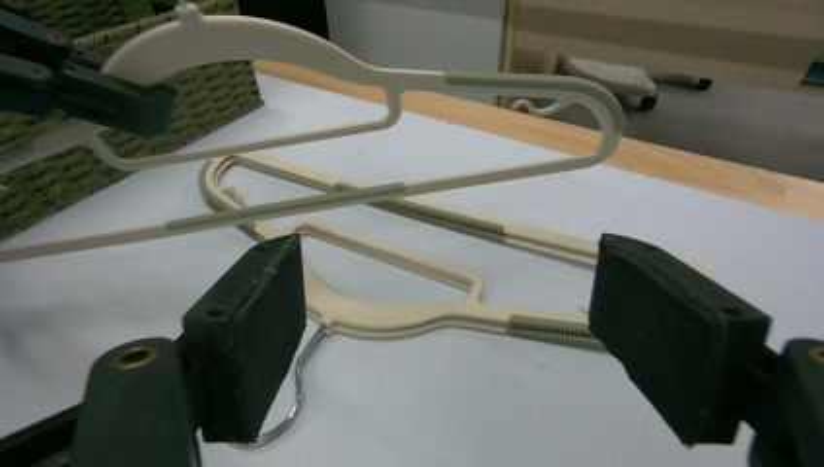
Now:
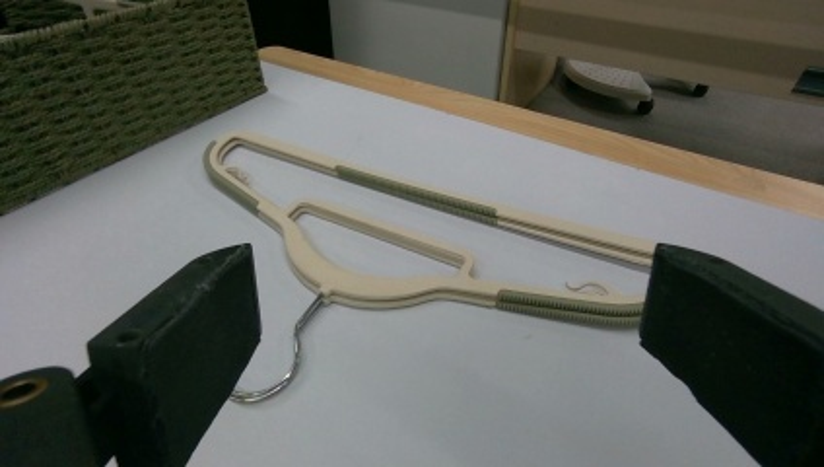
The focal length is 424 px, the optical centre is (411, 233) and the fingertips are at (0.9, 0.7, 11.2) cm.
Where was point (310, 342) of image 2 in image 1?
[312, 377]
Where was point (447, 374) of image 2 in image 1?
[459, 410]
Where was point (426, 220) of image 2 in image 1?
[432, 240]
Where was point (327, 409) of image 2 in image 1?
[332, 452]
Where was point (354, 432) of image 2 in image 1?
out of view
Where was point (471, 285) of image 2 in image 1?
[481, 310]
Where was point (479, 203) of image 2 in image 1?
[487, 220]
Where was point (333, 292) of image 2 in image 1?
[335, 322]
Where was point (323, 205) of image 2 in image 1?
[323, 226]
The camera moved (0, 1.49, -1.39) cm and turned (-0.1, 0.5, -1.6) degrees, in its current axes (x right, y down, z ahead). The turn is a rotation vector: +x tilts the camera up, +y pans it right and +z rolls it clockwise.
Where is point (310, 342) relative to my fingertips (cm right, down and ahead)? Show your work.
Same point in image 1: (312, 377)
Lens distortion: small
Corrected for the turn = (312, 377) rotated by (0.1, -0.5, 1.6) degrees = (304, 374)
Disparity in y = 374 - 342 = 32 px
Pixels from centre = 374 - 233 = 141 px
Depth = (focal length × move down - pixels from centre × move ahead) / disparity = (424 × 1.49 - 141 × (-1.39)) / 32 = (631.76 - (-195.99)) / 32 = 827.75 / 32 = 25.9 cm
Right of the camera = (x - centre x) × depth / focal length = (310 - 411) × 25.9 / 424 = -6.2 cm
Down from the camera = (y - centre y) × depth / focal length = (342 - 233) × 25.9 / 424 = 6.7 cm
From the fingertips = (right, down, depth) - fingertips = (-6.2, 6.7, 25.9) - (0.9, 0.7, 11.2) = (-7.1, 6.0, 14.7) cm
Between the fingers? no
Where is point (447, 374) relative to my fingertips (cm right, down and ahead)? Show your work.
Same point in image 1: (459, 410)
Lens distortion: small
Corrected for the turn = (459, 410) rotated by (0.1, -0.5, 1.6) degrees = (450, 410)
Disparity in y = 410 - 374 = 36 px
Pixels from centre = 410 - 233 = 177 px
Depth = (focal length × move down - pixels from centre × move ahead) / disparity = (424 × 1.49 - 177 × (-1.39)) / 36 = (631.76 - (-246.03)) / 36 = 877.79 / 36 = 24.4 cm
Right of the camera = (x - centre x) × depth / focal length = (447 - 411) × 24.4 / 424 = 2.1 cm
Down from the camera = (y - centre y) × depth / focal length = (374 - 233) × 24.4 / 424 = 8.1 cm
From the fingertips = (right, down, depth) - fingertips = (2.1, 8.1, 24.4) - (0.9, 0.7, 11.2) = (1.2, 7.4, 13.2) cm
Between the fingers? no
